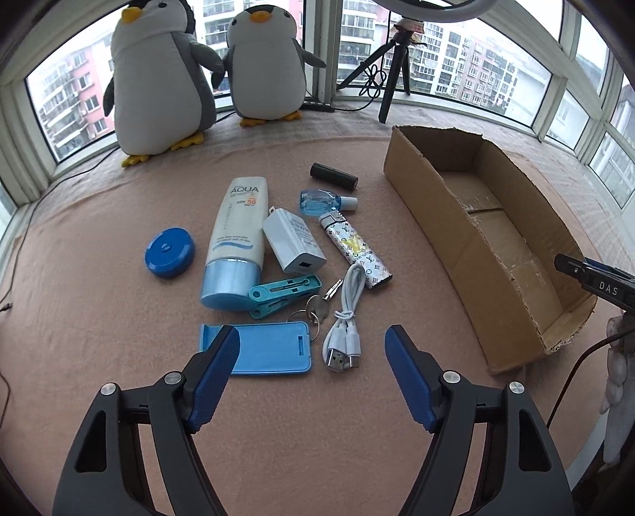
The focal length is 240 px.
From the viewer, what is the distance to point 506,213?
0.244 meters

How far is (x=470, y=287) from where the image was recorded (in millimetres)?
162

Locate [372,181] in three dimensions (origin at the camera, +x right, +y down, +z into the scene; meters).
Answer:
(0.068, -0.094, 0.260)

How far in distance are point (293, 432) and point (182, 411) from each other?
9.6 cm

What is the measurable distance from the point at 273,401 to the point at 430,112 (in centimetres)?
60.4

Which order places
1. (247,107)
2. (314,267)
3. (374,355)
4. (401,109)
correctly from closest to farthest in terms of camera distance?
1. (374,355)
2. (314,267)
3. (247,107)
4. (401,109)

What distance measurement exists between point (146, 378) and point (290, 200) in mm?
207

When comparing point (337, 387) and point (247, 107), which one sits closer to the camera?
point (337, 387)

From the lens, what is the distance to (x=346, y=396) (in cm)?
14.3

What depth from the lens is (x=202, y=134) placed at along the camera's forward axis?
0.320 metres

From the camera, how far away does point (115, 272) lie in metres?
0.186

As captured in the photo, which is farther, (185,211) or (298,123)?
(298,123)

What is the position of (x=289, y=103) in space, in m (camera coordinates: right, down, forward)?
(-0.037, -0.253, 0.324)

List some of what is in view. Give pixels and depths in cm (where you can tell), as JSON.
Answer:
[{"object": "charger", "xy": [293, 245], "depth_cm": 16.6}, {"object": "cable", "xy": [347, 318]}, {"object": "cardboard box", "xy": [429, 206], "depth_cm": 19.6}, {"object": "phone stand", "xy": [270, 348], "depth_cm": 15.5}, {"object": "round case", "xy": [170, 253], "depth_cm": 18.3}, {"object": "sunscreen tube", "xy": [238, 234], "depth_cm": 17.7}]

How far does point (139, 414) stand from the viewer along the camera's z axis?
0.180 ft

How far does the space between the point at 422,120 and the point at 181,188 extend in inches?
17.97

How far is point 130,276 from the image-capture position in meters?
0.184

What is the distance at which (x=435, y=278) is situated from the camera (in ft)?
0.633
